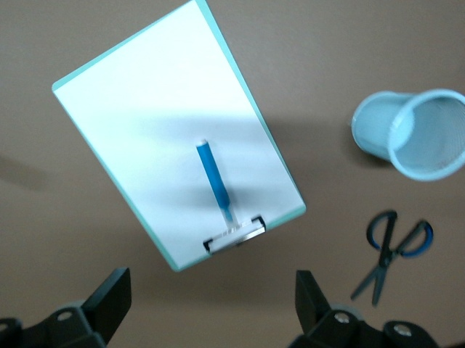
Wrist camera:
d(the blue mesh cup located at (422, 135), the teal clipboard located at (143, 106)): 14 in
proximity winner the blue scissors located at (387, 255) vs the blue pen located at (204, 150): the blue pen
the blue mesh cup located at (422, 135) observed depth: 14 in
